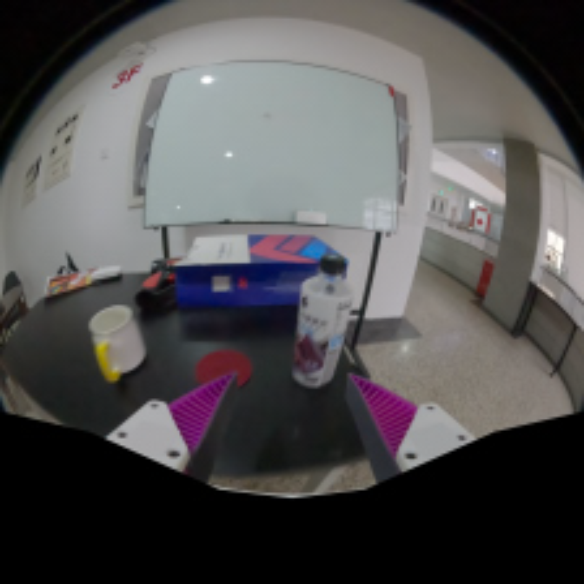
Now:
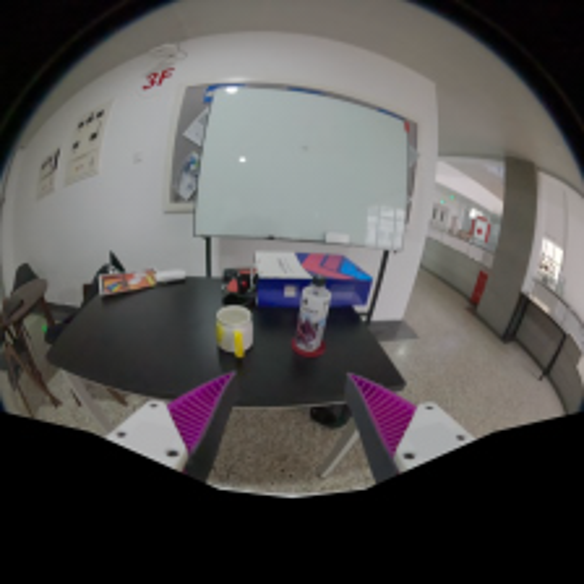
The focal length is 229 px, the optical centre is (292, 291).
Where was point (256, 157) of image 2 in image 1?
[213, 133]
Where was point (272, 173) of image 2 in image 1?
[228, 147]
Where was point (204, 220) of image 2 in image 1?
[154, 209]
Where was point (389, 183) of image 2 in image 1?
[375, 152]
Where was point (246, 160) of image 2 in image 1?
[201, 137]
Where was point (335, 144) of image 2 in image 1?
[303, 110]
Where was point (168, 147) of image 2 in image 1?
[131, 139]
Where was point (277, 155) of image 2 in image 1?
[234, 126]
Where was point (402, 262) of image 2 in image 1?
[399, 250]
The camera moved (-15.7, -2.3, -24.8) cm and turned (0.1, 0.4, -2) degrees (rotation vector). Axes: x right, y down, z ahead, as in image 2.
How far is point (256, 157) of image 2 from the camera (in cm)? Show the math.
In image 1: (213, 133)
Lens distortion: too large to triangulate
Depth by eye ≈ 101.2 cm
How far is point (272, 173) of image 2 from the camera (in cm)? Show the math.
In image 1: (228, 147)
Lens distortion: too large to triangulate
Depth by eye ≈ 105.5 cm
